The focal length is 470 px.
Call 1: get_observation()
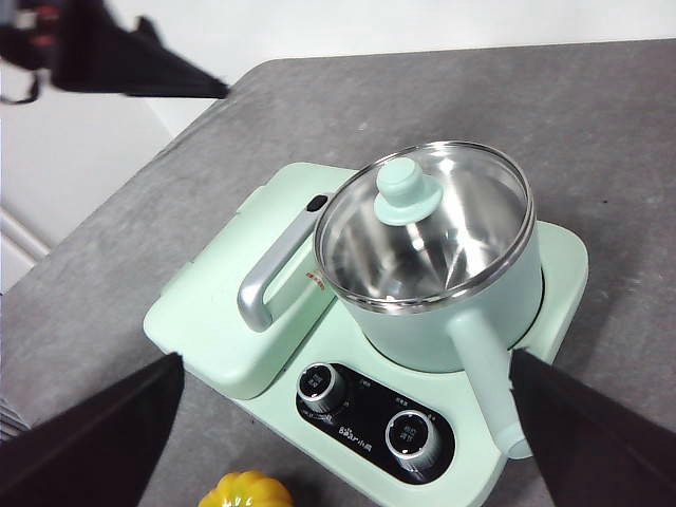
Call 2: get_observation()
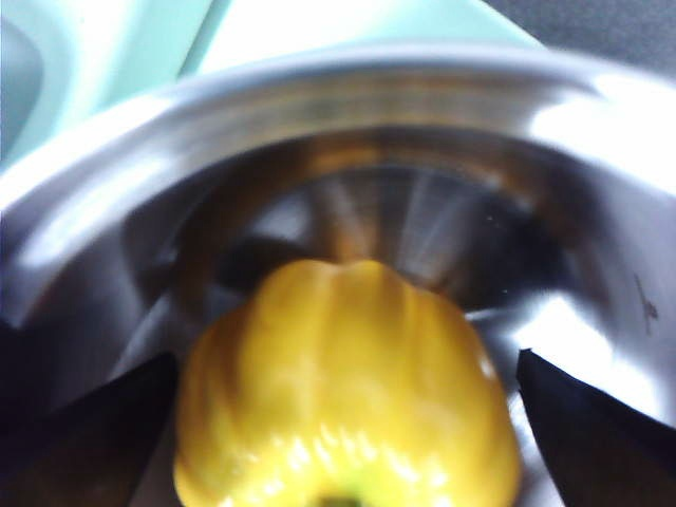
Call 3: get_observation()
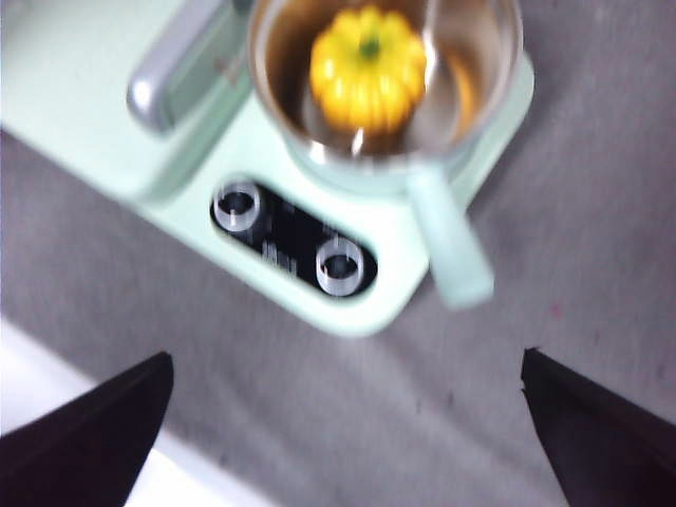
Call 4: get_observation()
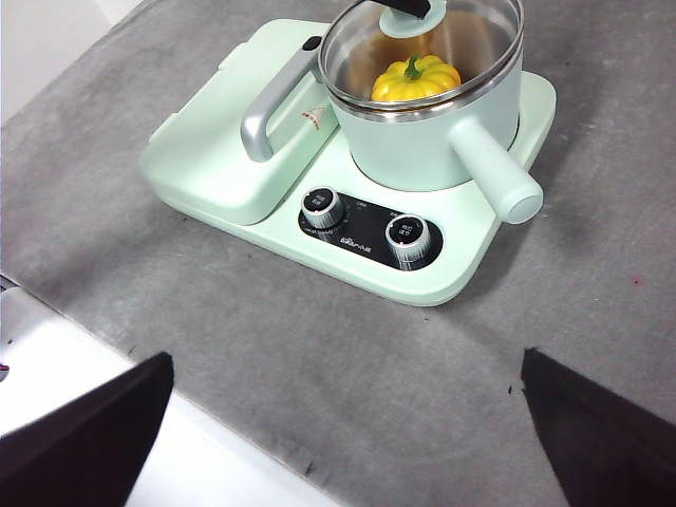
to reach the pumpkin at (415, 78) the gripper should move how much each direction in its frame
6.0 centimetres right, 6.2 centimetres up, 33.6 centimetres forward
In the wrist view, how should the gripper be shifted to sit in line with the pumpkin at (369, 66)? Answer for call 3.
1.4 centimetres right, 7.3 centimetres up
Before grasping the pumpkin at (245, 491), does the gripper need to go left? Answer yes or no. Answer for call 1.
yes
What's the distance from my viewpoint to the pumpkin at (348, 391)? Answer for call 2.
9.5 centimetres
